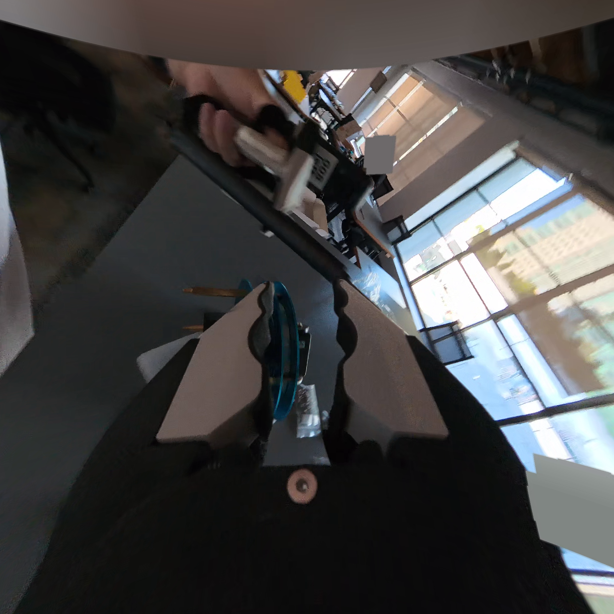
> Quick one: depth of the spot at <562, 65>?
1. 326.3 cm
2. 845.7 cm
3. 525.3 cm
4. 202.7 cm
1
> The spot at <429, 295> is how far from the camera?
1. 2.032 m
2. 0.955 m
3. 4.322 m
3
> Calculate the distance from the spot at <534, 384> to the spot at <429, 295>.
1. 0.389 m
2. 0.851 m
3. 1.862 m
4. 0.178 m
3
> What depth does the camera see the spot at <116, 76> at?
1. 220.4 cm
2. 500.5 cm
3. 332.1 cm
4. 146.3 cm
1
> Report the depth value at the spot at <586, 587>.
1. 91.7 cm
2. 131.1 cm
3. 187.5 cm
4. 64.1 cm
3
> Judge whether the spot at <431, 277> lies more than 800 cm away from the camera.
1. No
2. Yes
1
